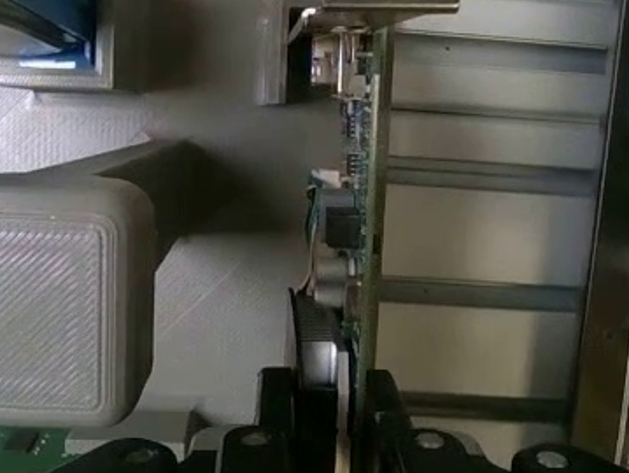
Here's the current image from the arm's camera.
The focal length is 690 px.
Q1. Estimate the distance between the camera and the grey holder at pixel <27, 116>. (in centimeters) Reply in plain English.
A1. 20.7 centimeters from the camera.

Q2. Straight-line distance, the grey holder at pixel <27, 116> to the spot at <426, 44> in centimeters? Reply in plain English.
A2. roughly 12.8 centimeters

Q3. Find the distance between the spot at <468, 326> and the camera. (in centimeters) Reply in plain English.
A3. It's roughly 23.7 centimeters from the lens.

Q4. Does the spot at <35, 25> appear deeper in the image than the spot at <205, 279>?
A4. No

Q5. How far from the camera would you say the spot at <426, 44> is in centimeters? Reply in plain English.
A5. Around 22.0 centimeters.

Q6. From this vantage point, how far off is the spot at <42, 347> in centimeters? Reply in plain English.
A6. 7.7 centimeters or so.

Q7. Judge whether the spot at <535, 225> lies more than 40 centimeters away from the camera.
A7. No

